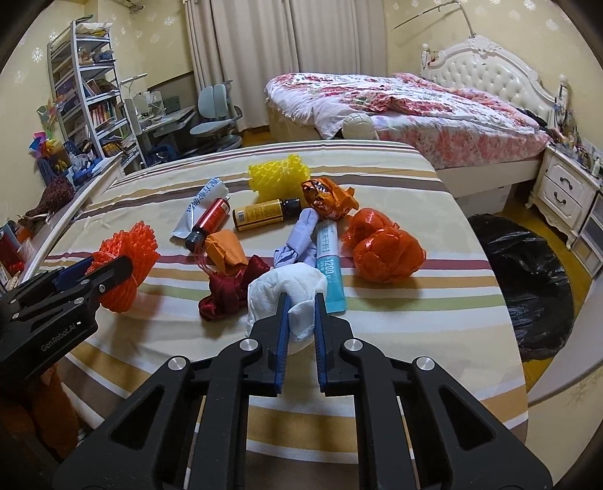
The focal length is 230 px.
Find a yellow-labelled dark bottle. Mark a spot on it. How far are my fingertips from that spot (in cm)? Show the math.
Where the fingertips would meet: at (304, 307), depth ≈ 12.9 cm
Yellow-labelled dark bottle: at (271, 211), depth ≈ 23.1 cm
Ahead = object depth − fingertip depth = 23.1 − 12.9 = 10.2 cm
Right of the fingertips ≈ -3.2 cm
Down from the fingertips ≈ -6.9 cm
Total distance = √(ahead² + right² + down²) = √(10.2² + (-3.2)² + (-6.9)²) = 12.7 cm
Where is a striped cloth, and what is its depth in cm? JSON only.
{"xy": [447, 313], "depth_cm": 14.7}
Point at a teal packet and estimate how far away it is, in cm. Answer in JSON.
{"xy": [327, 240], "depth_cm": 20.2}
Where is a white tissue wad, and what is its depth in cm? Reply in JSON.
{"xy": [300, 279], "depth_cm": 12.5}
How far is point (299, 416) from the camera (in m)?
0.110
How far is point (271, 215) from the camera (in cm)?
23.2
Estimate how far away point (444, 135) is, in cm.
65.8
